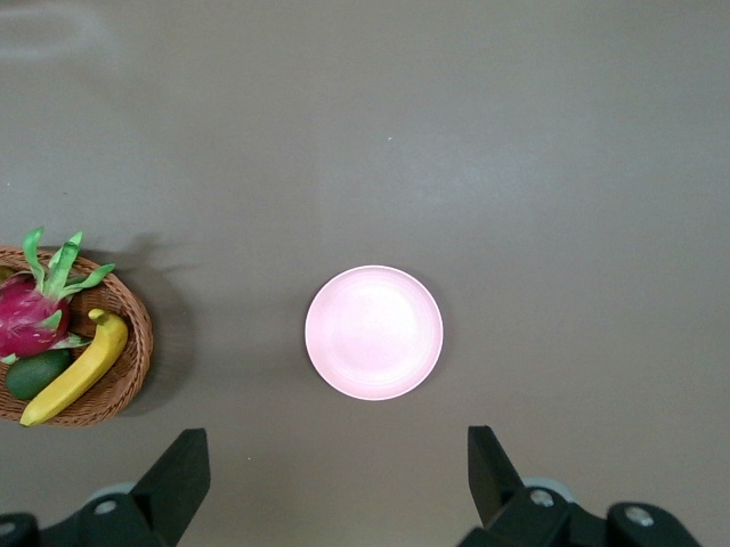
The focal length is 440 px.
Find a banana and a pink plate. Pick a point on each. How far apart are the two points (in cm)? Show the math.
Banana: at (107, 344), depth: about 60.5 cm
Pink plate: at (373, 331), depth: about 64.3 cm
Difference in the image plane: about 36.8 cm
Depth difference = 64.3 - 60.5 = 3.8 cm
Straight-line distance = sqrt(difference in the image plane^2 + depth difference^2) = sqrt(36.8^2 + 3.8^2) = 37.0 cm
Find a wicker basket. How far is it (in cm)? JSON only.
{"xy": [120, 384], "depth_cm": 63.5}
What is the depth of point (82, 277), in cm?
59.1
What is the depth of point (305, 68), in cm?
61.7
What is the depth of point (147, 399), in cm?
67.3
